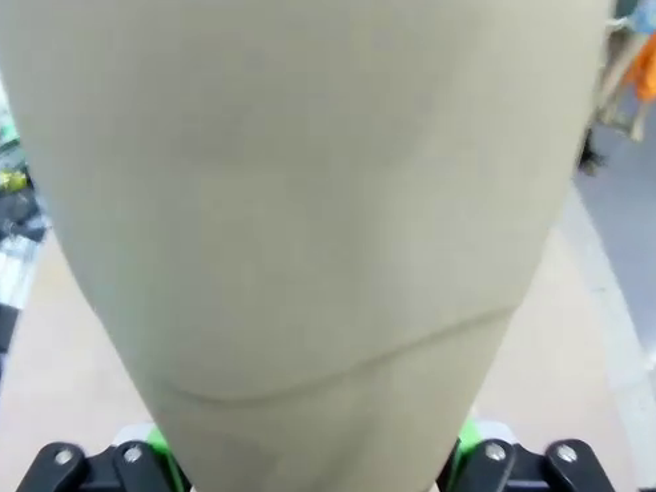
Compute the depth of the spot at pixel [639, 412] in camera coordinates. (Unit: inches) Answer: 52.4
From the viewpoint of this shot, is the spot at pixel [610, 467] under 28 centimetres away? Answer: no
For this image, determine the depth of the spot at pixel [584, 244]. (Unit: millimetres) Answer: 1761
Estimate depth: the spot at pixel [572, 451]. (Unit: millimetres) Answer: 94
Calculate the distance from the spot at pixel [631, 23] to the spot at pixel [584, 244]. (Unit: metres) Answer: 0.956
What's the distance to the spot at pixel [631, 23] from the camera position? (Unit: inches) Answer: 62.0
